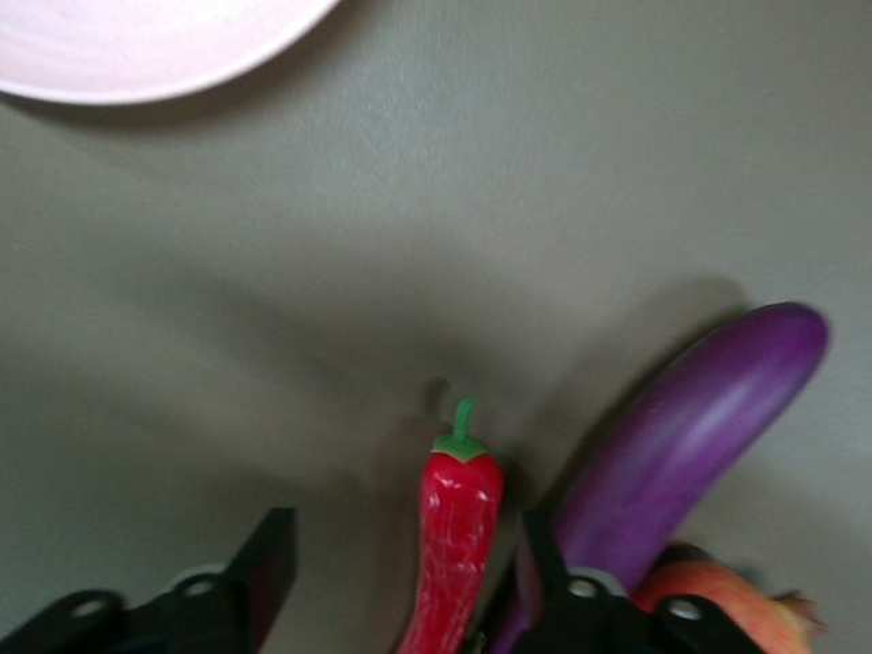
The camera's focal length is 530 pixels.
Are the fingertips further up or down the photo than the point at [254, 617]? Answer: up
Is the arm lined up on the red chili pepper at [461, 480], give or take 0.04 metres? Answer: yes
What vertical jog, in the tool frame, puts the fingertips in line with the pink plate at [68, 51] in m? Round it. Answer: up 0.15 metres
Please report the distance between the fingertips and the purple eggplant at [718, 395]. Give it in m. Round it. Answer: 0.12 metres
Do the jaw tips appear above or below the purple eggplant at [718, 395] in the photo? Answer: below
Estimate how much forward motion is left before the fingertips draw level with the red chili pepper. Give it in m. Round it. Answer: 0.03 metres
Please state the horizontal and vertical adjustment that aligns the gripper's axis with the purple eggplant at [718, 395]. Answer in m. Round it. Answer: right 0.11 metres, then up 0.04 metres
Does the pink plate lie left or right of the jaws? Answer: left
